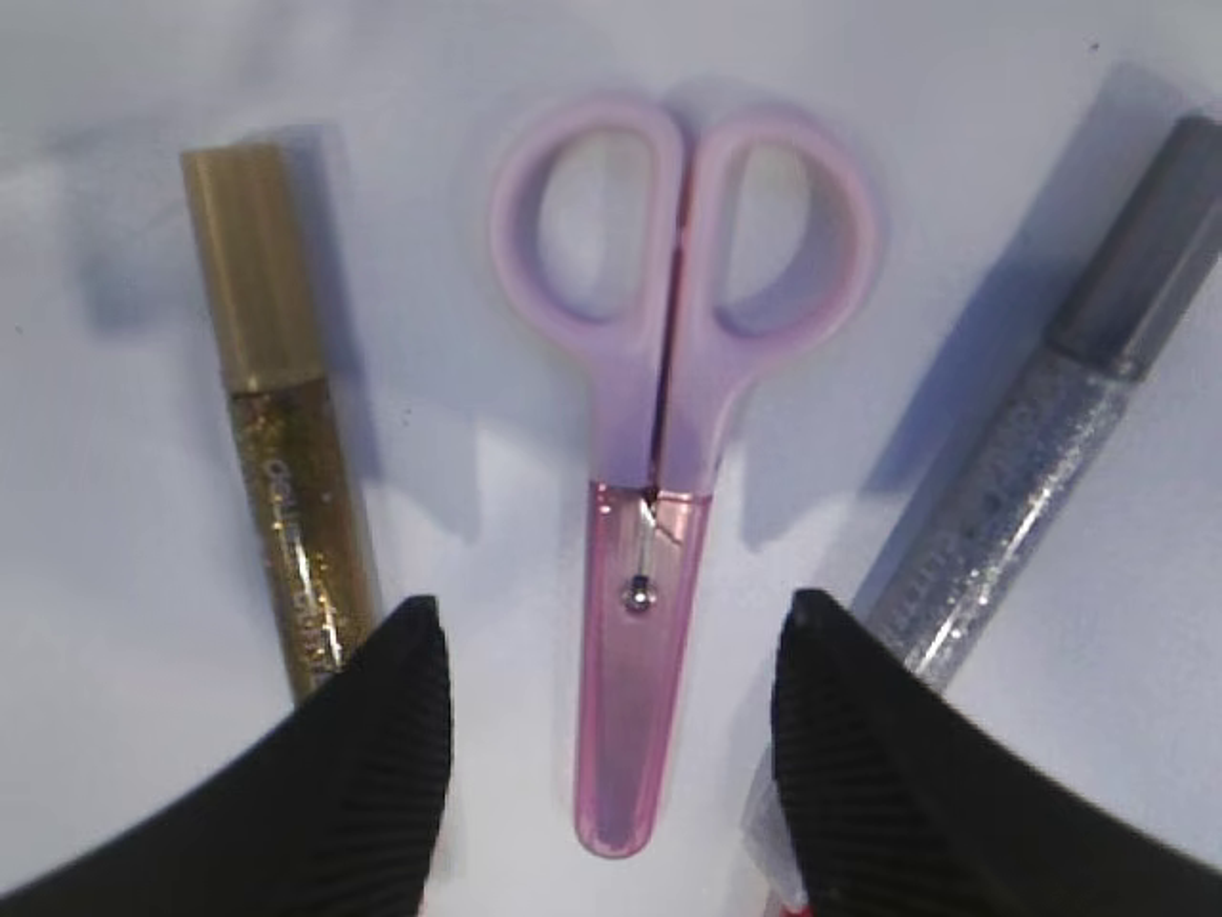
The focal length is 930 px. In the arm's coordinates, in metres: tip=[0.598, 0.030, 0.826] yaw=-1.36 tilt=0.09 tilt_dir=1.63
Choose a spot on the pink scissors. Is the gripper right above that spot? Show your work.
Pink scissors: at (659, 440)
Going straight down, the gripper lands at: (617, 525)
Offset right in the image: about 0.006 m
Offset up in the image: about 0.013 m
Image right, in the arm's axes = (cos(yaw), sin(yaw)) = (cos(-1.36), sin(-1.36)) = (0.209, -0.978)
Image up, in the arm's axes = (-sin(yaw), cos(yaw)) = (0.978, 0.209)
Move = offset right * image right + offset up * image up = 0.006 * (0.209, -0.978) + 0.013 * (0.978, 0.209) = (0.014, -0.003) m
New position = tip + move = (0.598, 0.030) + (0.014, -0.003) = (0.612, 0.027) m
Distance to move = sqrt(0.014^2 + (-0.003)^2) = 0.014 m
Lined up (within 0.02 m)? 0.014 < 0.02, so yes
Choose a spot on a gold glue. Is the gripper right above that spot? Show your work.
Gold glue: at (289, 480)
Going straight down, the gripper lands at: (617, 525)
Offset right in the image: about -0.047 m
Offset up in the image: about 0.010 m
Image right, in the arm's axes = (cos(yaw), sin(yaw)) = (cos(-1.36), sin(-1.36)) = (0.209, -0.978)
Image up, in the arm's axes = (-sin(yaw), cos(yaw)) = (0.978, 0.209)
Move = offset right * image right + offset up * image up = -0.047 * (0.209, -0.978) + 0.010 * (0.978, 0.209) = (0.000, 0.048) m
New position = tip + move = (0.598, 0.030) + (0.000, 0.048) = (0.598, 0.078) m
Distance to move = sqrt(0.000^2 + 0.048^2) = 0.048 m
Lined up (within 0.02 m)? 0.048 >= 0.02, so no
